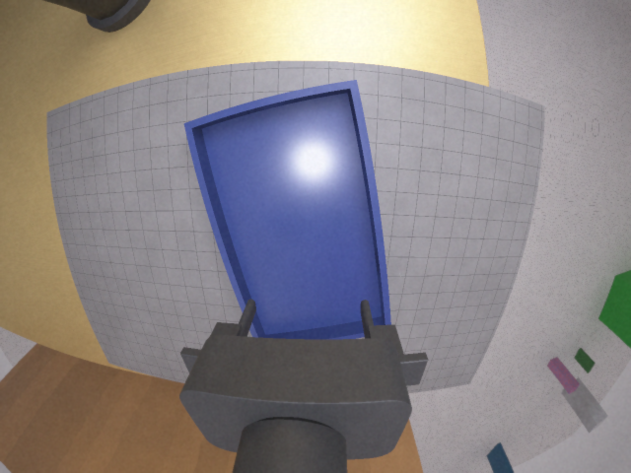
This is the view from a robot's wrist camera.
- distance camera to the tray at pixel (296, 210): 24cm
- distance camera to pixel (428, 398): 142cm
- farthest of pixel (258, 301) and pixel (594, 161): pixel (594, 161)
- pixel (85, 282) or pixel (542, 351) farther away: pixel (542, 351)
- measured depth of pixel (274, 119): 21cm
